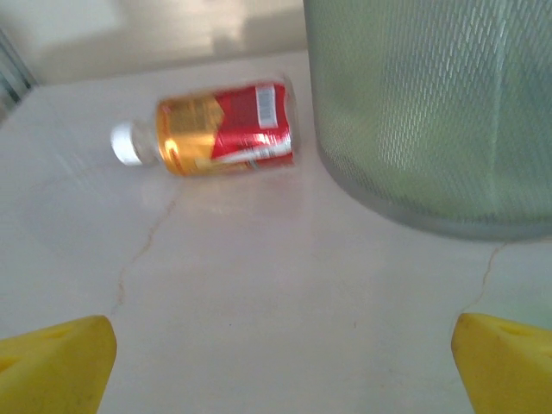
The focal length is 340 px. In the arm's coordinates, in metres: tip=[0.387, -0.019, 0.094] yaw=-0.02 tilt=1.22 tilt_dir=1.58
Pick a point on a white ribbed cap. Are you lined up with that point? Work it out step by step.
White ribbed cap: pixel (122, 134)
Going straight down, the gripper lands at: (296, 409)
Offset right in the image ≈ -0.115 m
Offset up in the image ≈ 0.166 m
Image right, in the arm's axes = (cos(yaw), sin(yaw)) = (cos(-0.02), sin(-0.02)) = (1.000, -0.020)
Image up, in the arm's axes = (-sin(yaw), cos(yaw)) = (0.020, 1.000)
Move = offset right · image right + offset up · image up = -0.115 · (1.000, -0.020) + 0.166 · (0.020, 1.000) = (-0.112, 0.168) m
New position = tip + move = (0.387, -0.019) + (-0.112, 0.168) = (0.275, 0.149) m
Distance to move = √((-0.112)² + 0.168²) = 0.202 m
Lined up (within 0.02 m)? 0.202 ≥ 0.02, so no
